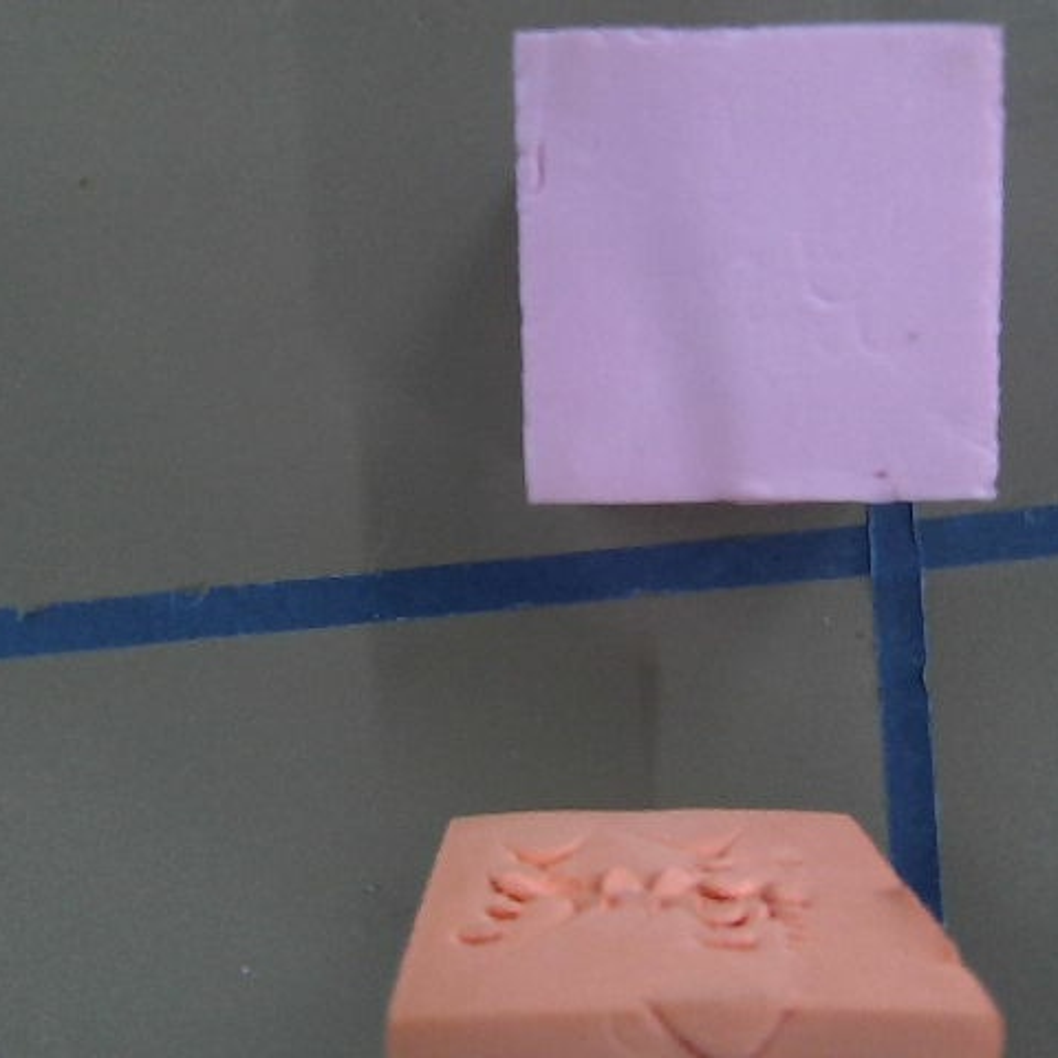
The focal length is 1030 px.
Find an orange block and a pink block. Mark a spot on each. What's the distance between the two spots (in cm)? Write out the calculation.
Orange block: at (578, 935), depth ≈ 11.5 cm
Pink block: at (759, 210), depth ≈ 13.2 cm
Gap across the image ≈ 9.0 cm
Depth gap = 13.2 - 11.5 = 1.7 cm
Total distance = sqrt(gap across the image^2 + depth gap^2) = sqrt(9.0^2 + 1.7^2) = 9.2 cm
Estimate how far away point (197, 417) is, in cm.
19.2
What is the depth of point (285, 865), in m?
0.201
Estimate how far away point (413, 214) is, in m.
0.189
